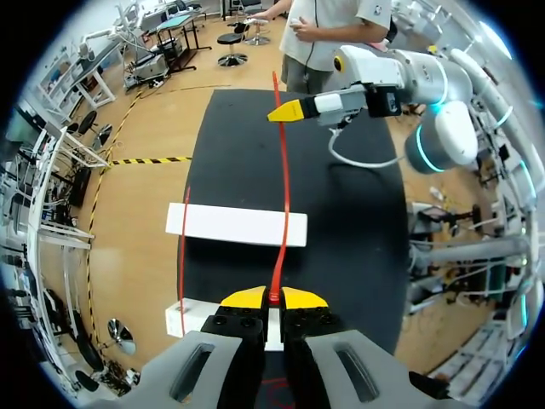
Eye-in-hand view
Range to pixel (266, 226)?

33.1 centimetres

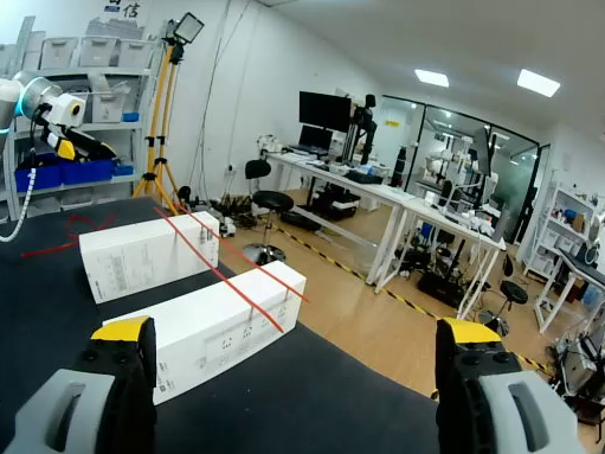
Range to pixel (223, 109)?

254.2 centimetres

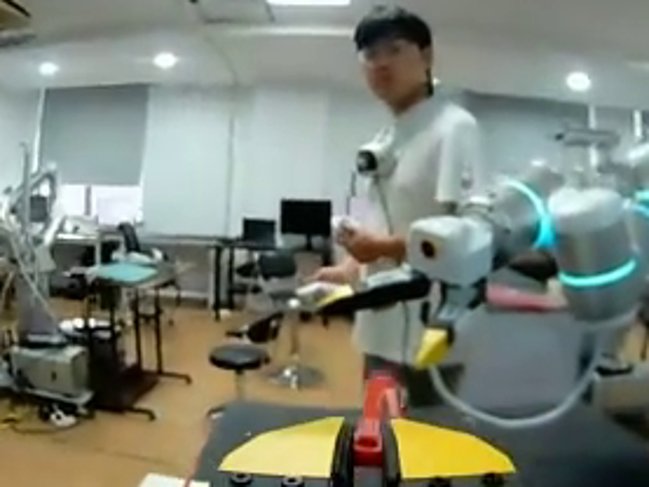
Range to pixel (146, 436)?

220.0 centimetres

